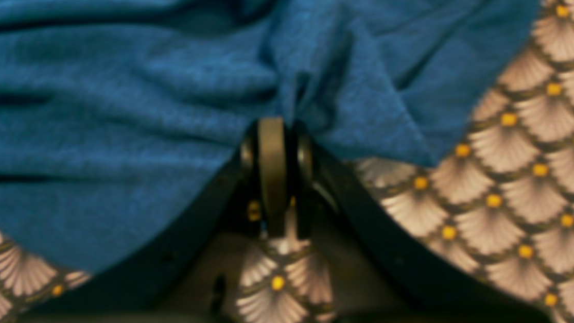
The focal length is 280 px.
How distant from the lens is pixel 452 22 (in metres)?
0.121

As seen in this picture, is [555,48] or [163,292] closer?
[163,292]

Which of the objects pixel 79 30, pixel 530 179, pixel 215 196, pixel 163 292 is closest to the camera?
pixel 163 292

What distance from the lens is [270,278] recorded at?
13.0 centimetres

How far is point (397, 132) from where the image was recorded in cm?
11.6

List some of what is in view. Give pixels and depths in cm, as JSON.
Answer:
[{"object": "patterned cloth", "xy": [533, 181], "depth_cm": 13.6}]

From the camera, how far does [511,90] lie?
13.4cm

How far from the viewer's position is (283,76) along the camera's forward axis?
11.4cm

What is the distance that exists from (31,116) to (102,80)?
0.115 feet

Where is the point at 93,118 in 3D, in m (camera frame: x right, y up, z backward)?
(-0.082, 0.018, -0.120)

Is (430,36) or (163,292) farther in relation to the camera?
(430,36)

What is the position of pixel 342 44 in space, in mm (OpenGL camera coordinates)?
(23, 49, -119)

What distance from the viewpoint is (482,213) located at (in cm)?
13.6

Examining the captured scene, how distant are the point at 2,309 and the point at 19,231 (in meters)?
0.046

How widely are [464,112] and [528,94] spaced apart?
41 mm

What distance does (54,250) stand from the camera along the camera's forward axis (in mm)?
120

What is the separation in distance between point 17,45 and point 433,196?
19.2cm

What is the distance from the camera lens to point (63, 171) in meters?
0.119
